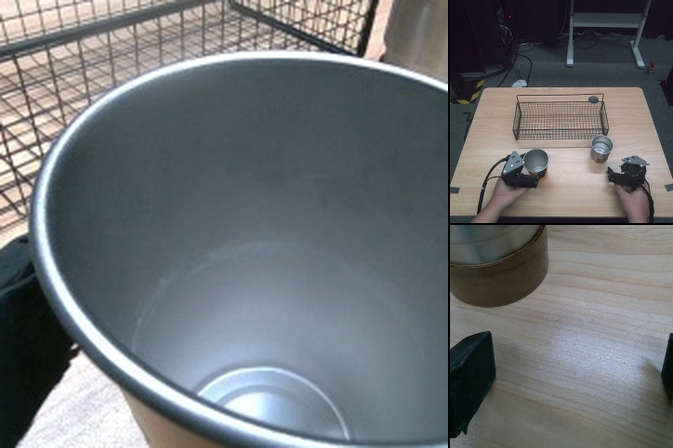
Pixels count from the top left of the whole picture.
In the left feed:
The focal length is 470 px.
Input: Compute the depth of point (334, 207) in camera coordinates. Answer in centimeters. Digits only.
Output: 11.4
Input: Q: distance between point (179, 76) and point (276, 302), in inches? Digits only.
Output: 2.7
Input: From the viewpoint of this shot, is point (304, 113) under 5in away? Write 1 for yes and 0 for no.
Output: 1
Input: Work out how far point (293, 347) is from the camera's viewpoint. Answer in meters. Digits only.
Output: 0.130
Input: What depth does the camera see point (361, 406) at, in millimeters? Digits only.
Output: 118
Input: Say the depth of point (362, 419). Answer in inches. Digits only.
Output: 4.6
